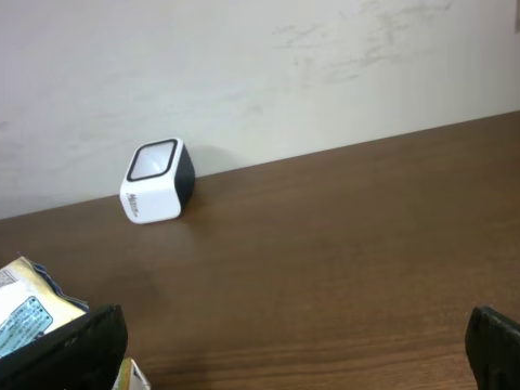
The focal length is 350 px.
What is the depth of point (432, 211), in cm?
40.0
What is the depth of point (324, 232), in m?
0.415
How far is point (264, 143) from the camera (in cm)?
61.9
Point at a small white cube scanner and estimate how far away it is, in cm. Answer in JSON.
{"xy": [157, 187], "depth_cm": 51.0}
